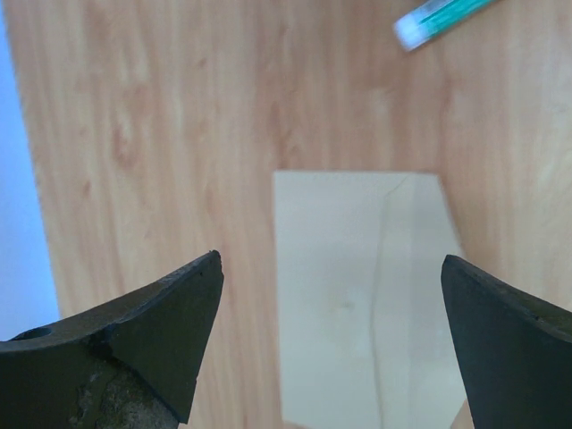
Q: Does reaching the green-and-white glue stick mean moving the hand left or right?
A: Right, judging by the image.
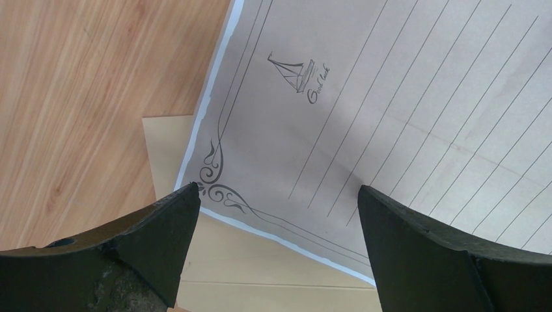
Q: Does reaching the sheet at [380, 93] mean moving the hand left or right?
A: Right, judging by the image.
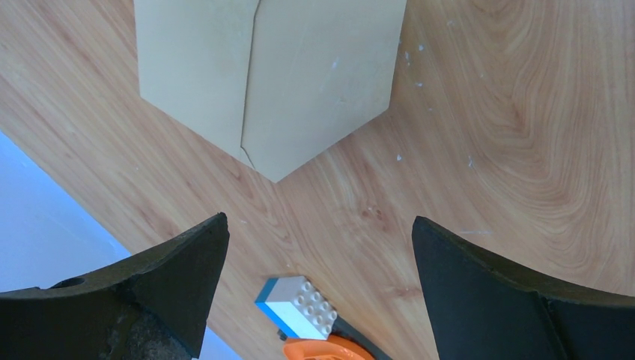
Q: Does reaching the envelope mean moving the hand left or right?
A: Left, judging by the image.
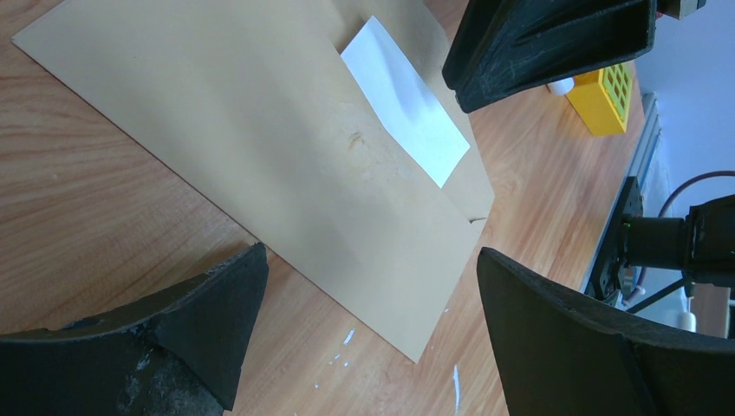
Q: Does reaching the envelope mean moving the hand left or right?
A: Left, judging by the image.
